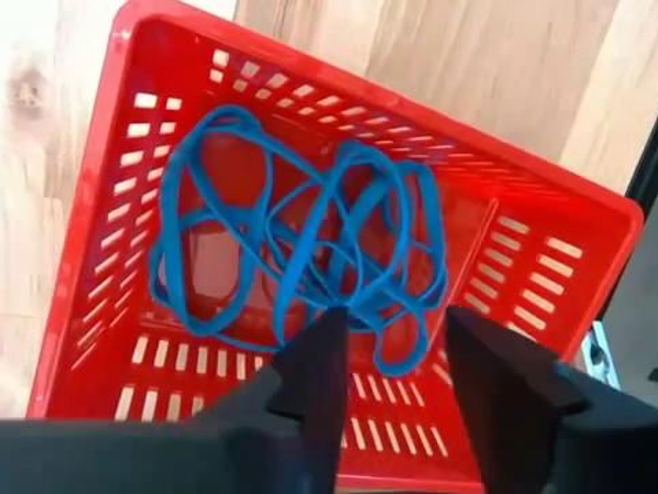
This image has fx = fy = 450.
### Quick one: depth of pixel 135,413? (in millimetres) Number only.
131

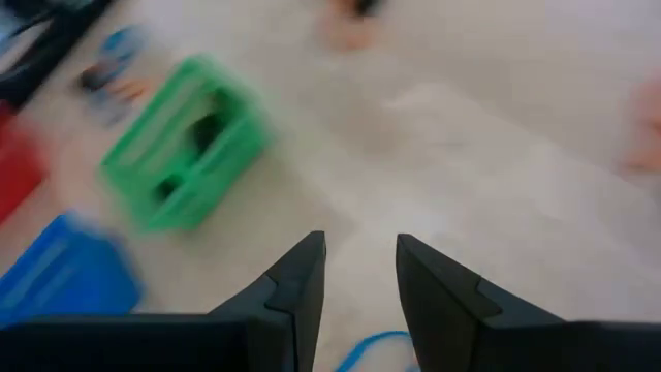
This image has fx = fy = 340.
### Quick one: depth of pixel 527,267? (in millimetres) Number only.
225

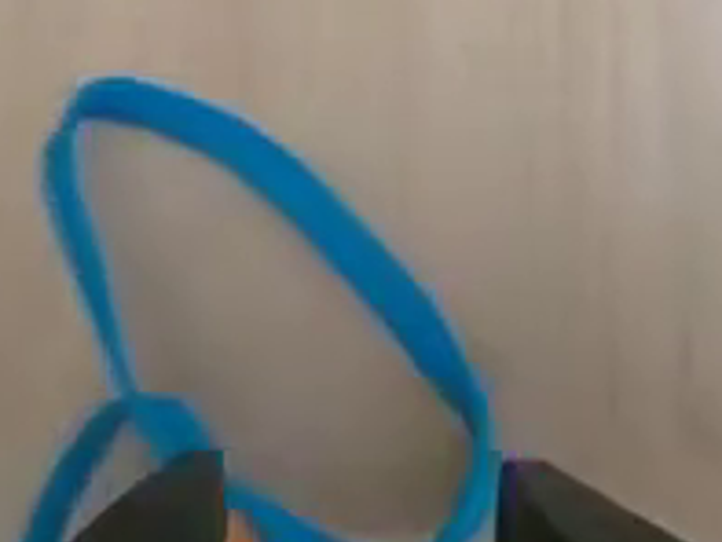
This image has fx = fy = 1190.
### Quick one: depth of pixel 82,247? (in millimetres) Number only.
160

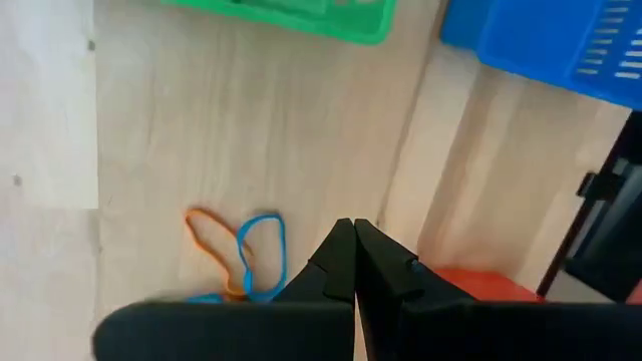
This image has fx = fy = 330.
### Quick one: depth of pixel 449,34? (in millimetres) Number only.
201

